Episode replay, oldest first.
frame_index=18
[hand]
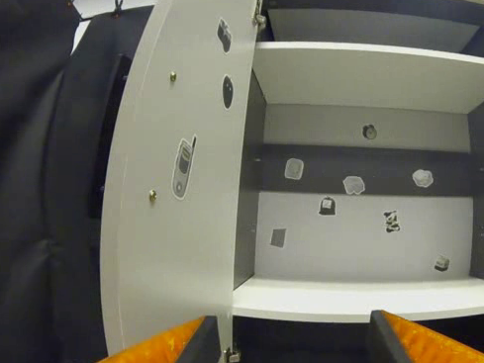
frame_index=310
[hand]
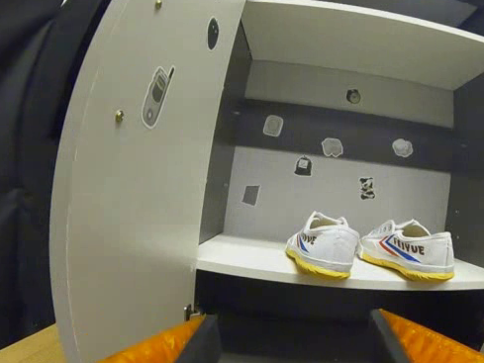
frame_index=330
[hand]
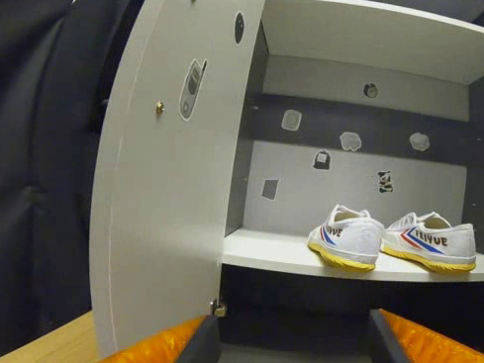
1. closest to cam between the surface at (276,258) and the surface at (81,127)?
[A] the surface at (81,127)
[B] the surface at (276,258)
[B]
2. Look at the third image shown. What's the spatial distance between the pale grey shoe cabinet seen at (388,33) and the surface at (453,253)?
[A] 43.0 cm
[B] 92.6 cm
[A]
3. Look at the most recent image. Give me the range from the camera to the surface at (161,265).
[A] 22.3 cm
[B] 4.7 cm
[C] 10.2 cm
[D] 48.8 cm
[A]
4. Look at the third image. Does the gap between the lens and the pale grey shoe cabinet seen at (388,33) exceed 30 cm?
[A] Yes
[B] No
[A]
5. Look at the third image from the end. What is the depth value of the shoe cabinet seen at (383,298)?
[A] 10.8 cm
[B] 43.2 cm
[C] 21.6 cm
[B]
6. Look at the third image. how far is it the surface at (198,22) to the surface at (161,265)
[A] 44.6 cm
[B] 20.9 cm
[B]
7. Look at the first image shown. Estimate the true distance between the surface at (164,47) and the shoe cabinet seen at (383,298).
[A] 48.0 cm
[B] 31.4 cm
[A]
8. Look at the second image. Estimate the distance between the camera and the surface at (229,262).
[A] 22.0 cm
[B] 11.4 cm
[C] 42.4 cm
[C]
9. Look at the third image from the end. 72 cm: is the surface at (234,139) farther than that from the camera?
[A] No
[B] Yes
[A]
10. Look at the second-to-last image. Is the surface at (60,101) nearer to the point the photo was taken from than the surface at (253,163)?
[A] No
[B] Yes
[A]
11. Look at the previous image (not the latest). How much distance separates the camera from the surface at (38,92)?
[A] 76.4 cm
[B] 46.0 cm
[A]
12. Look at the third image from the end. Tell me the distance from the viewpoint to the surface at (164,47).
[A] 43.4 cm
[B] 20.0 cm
[B]
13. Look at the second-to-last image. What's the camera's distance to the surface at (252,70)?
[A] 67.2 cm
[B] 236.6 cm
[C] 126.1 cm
[A]
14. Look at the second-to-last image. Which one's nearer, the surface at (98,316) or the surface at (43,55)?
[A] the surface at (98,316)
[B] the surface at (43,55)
[A]
